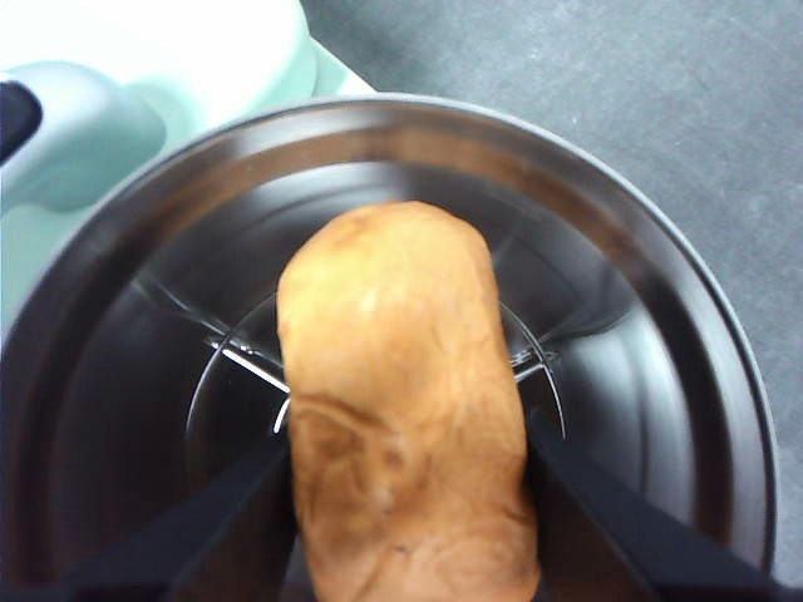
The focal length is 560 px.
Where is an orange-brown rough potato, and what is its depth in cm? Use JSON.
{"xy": [414, 508], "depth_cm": 9.9}
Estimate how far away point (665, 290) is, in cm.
11.4
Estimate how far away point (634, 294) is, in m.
0.12
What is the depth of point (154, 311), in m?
0.12
